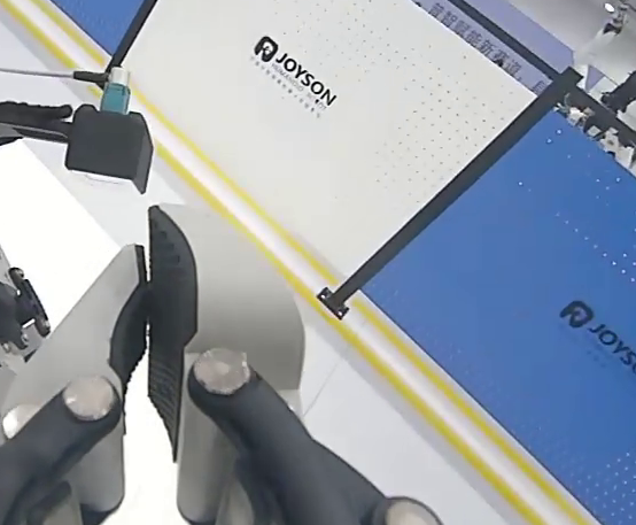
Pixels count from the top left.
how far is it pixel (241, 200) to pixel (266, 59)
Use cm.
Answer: Just about 49.9 centimeters.
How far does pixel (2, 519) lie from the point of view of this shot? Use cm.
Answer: About 6.0 centimeters.
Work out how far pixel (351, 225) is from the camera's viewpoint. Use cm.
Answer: About 197.1 centimeters.
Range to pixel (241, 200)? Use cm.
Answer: Its depth is about 198.7 centimeters.
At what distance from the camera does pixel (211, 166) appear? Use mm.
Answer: Around 1985 millimeters.
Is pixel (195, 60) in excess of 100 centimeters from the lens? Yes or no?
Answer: Yes
